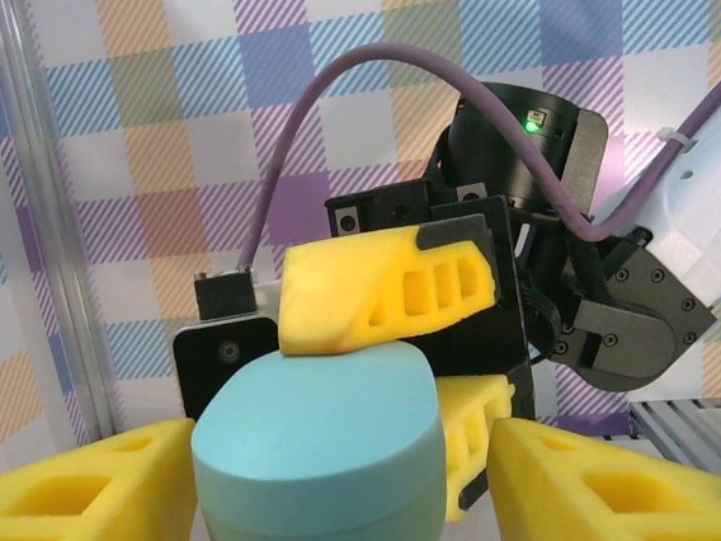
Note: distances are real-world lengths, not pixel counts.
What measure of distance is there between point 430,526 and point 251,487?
2.9cm

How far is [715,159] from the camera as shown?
0.24 meters

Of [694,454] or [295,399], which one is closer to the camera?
[295,399]

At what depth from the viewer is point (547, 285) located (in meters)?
0.25

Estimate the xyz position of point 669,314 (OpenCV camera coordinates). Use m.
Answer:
(0.144, 0.020, 0.236)

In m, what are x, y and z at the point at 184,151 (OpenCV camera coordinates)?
(-0.229, -0.155, 0.637)

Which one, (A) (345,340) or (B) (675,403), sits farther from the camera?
(B) (675,403)

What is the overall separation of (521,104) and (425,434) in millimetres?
185

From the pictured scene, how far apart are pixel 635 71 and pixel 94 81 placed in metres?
0.66

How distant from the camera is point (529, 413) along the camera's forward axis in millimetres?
148

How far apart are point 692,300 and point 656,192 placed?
0.05 m

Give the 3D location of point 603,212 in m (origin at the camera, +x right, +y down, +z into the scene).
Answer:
(0.131, -0.031, 0.272)

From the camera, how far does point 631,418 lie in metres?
0.65

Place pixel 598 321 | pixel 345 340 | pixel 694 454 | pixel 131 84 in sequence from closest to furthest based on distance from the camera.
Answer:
pixel 345 340
pixel 598 321
pixel 694 454
pixel 131 84

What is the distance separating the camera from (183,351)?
0.18m

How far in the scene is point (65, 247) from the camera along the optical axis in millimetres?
661

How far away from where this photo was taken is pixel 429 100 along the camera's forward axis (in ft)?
1.95

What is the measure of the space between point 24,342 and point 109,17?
0.43 metres

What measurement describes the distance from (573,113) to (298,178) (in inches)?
17.49

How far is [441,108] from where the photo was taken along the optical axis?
59.6 cm

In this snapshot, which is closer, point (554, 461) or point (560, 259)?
point (554, 461)

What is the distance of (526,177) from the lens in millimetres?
222

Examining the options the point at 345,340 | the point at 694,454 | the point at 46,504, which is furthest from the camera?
the point at 694,454
